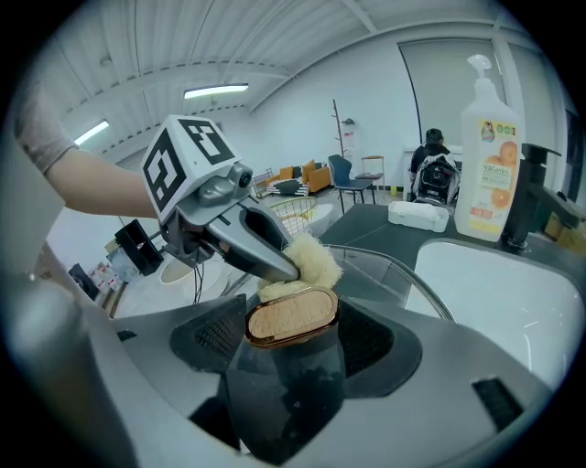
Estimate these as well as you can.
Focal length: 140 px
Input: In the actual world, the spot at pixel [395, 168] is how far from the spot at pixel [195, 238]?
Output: 2.87m
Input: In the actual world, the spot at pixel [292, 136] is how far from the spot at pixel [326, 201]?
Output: 2.03m
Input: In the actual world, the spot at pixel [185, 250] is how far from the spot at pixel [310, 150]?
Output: 3.51m
